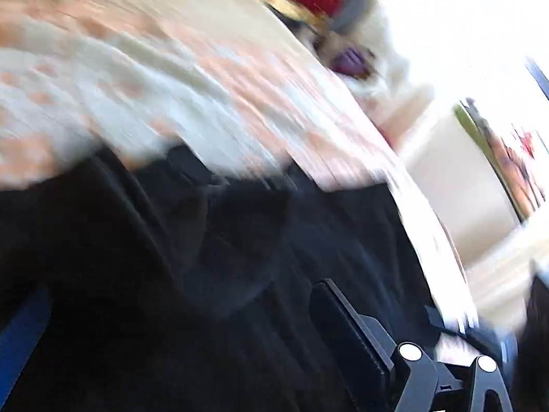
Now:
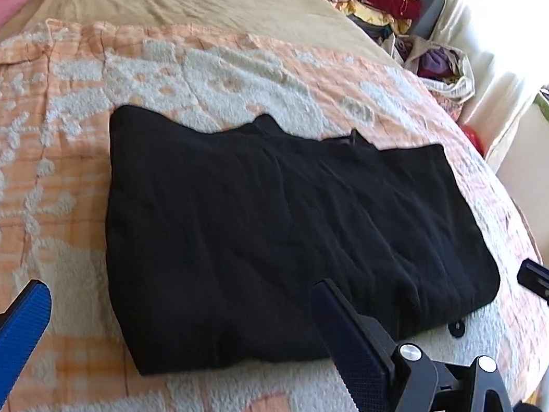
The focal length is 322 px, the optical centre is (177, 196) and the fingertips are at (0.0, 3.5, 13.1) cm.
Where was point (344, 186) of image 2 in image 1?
[284, 252]
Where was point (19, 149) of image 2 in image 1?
out of view
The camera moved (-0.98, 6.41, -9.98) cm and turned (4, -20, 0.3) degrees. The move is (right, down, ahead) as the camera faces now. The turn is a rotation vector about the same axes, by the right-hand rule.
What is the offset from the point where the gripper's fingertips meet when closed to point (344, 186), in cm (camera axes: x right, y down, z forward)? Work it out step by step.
Match in image 1: (284, 252)
Lens distortion: large, but it has little effect on this depth
Without the rotation = (284, 252) rotated by (-4, 20, -0.3) degrees = (436, 289)
Disparity in y = 289 - 186 = 103 px
Pixels from centre = 289 - 196 = 93 px
Depth = (focal length * move down - pixels from centre * move ahead) / disparity = (322 * 6.41 - 93 * (-9.98)) / 103 = (2064.02 - (-928.14)) / 103 = 2992.16 / 103 = 29.1 cm
Right of the camera ≈ 16.7 cm
Down from the camera ≈ -1.0 cm
From the fingertips = (right, down, depth) - fingertips = (16.7, -1.0, 29.1) - (0.0, 3.5, 13.1) = (16.7, -4.5, 16.0) cm
Would the fingertips close on that exact spot? no
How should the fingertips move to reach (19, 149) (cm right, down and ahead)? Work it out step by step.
Match in image 1: out of view, so can't triangulate
Estimated depth ≈ 28.2 cm
Right of the camera ≈ -15.3 cm
Down from the camera ≈ -4.5 cm
From the fingertips = (right, down, depth) - fingertips = (-15.3, -4.5, 28.2) - (0.0, 3.5, 13.1) = (-15.3, -8.0, 15.1) cm
Would the fingertips close on that exact spot? no
